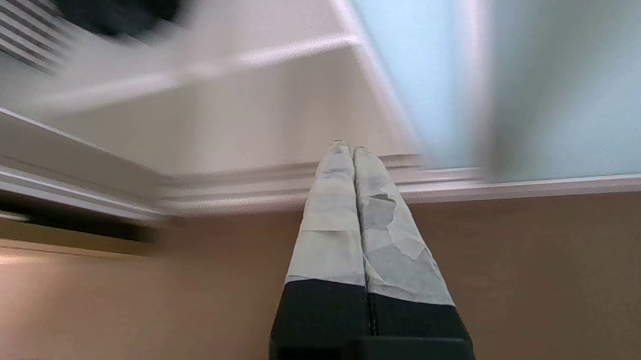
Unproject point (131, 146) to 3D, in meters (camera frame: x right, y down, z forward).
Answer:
(-0.480, -0.085, 0.946)

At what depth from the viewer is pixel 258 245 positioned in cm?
103.5

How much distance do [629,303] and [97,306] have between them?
1369 millimetres

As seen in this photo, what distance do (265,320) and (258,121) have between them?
0.543m

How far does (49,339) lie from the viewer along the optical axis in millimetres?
1205

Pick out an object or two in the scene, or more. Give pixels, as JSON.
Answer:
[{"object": "door", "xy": [552, 71]}]

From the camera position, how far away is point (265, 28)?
1.850ft

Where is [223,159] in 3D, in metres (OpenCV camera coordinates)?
(-0.282, -0.058, 1.089)

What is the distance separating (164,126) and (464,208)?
819 millimetres

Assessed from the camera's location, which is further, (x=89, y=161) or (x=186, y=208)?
(x=186, y=208)

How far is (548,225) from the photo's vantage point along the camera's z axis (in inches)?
31.14

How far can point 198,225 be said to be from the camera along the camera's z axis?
1.133m

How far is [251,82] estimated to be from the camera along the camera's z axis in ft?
3.718

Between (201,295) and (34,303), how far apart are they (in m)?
0.696

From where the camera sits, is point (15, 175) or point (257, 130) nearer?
point (15, 175)

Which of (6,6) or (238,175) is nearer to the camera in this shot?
(6,6)

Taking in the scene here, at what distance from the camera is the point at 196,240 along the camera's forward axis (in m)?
1.118

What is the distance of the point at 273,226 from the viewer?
3.393 feet
